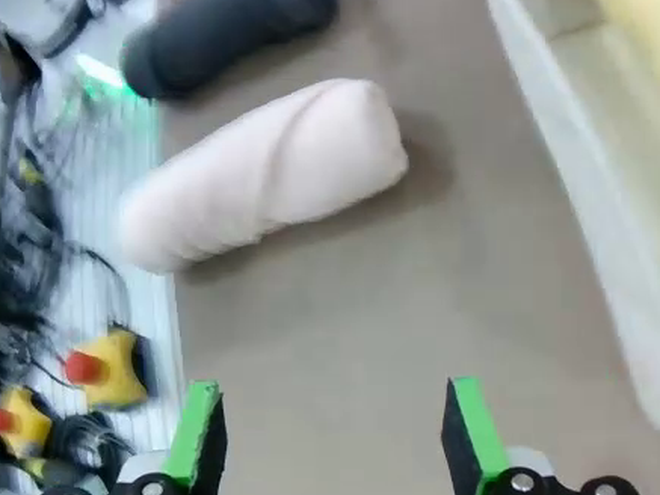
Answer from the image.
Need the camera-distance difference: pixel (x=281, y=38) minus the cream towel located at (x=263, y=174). Around 9.1 centimetres deeper.
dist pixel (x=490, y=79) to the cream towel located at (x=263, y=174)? That's roughly 16.7 centimetres.
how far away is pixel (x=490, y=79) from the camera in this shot The depth is 35.4 centimetres.
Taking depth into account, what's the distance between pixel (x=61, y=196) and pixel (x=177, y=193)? ~56.5 centimetres
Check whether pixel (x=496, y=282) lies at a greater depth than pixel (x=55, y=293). no
